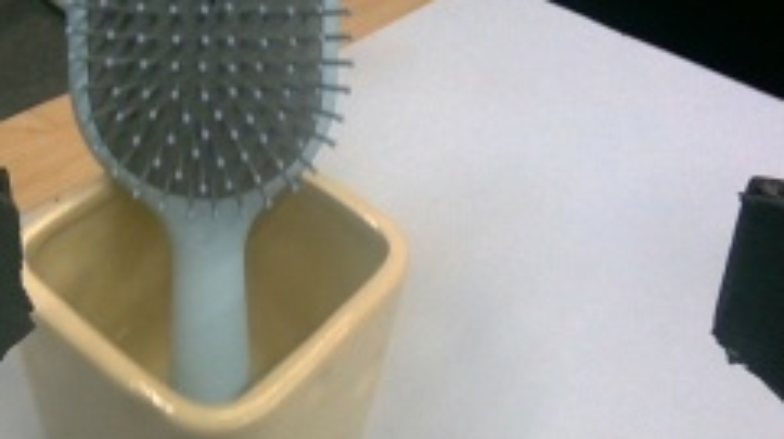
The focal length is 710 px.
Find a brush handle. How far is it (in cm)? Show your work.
Location: (209, 235)
Edge pixels: (174, 305), (245, 305)
Span in pixels = 245 − 174 = 71 px
Actual span ≈ 2.0 cm
Distance = focal length × actual span ÷ span in pixels = 710 × 2.0 ÷ 71 = 20.0 cm
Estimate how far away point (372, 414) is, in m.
0.272
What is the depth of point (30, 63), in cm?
152.3
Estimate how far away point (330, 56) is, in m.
0.180
